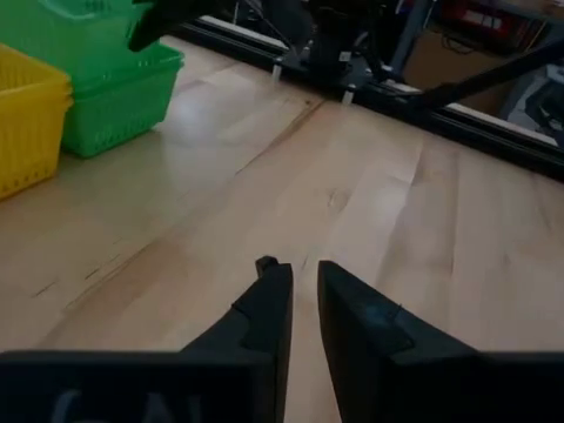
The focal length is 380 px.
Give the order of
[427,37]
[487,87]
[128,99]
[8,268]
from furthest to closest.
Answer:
1. [427,37]
2. [487,87]
3. [128,99]
4. [8,268]

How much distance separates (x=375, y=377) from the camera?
0.064 meters

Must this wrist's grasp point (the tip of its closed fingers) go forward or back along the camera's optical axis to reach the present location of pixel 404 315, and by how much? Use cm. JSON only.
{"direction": "back", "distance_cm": 3.7}

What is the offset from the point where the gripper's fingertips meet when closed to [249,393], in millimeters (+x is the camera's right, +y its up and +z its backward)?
(-11, 4, 75)

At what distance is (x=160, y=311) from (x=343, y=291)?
0.493 ft

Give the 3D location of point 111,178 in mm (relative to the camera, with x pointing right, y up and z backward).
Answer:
(-127, 25, -280)

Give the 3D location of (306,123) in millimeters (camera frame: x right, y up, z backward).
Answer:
(28, 103, -449)

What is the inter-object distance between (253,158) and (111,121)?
0.411 ft

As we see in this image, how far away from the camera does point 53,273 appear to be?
206mm

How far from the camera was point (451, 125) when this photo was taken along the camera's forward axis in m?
0.513

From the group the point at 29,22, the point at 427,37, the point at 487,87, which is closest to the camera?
the point at 29,22

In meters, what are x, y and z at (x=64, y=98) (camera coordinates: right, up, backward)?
(-0.135, 0.070, -0.233)

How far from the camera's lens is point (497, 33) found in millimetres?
1752

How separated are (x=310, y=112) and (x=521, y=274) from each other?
292 mm

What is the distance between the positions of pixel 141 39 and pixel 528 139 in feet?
1.701

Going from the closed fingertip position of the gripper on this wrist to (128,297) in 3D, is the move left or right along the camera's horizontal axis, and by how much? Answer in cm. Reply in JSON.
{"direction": "left", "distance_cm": 9.3}

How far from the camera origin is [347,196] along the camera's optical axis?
1.131 ft

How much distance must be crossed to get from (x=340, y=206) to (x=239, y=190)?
0.088 m

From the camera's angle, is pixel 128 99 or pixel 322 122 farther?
pixel 322 122

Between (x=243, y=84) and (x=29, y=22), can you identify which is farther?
(x=243, y=84)

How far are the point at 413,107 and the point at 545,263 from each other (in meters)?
0.266

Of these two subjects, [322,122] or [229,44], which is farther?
[229,44]

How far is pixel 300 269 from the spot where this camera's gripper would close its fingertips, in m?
0.149

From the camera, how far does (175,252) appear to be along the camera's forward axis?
0.240 meters

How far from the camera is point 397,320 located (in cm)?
7.0

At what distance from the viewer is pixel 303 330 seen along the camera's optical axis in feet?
0.722

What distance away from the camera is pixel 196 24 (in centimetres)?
61.4
